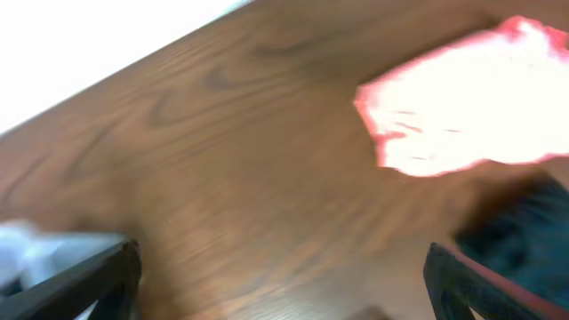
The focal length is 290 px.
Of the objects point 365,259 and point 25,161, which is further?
point 25,161

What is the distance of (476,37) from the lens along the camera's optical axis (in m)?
0.306

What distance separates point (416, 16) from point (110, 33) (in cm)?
37.4

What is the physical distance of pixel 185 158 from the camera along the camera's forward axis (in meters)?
0.367

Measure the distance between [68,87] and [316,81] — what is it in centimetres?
34.0

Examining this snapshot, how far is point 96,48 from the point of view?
13.97 inches

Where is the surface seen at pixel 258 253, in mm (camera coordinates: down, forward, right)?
(110, 335, -27)

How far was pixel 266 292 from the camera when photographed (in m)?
0.327

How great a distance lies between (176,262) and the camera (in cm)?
34.7

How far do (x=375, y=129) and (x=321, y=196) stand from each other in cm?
10.0

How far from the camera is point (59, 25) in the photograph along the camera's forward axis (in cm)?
30.8

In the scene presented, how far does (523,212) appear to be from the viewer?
289mm

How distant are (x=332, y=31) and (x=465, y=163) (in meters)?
0.222

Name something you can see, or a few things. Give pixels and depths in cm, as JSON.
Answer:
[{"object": "pink cloth", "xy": [462, 110], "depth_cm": 29.6}, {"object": "dark blue cloth", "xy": [524, 232], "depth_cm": 27.6}]

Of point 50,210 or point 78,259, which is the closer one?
point 78,259

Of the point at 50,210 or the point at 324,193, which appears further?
the point at 50,210

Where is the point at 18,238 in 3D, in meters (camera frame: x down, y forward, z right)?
(0.100, 0.357, -0.329)

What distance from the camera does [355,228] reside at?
32.4 centimetres
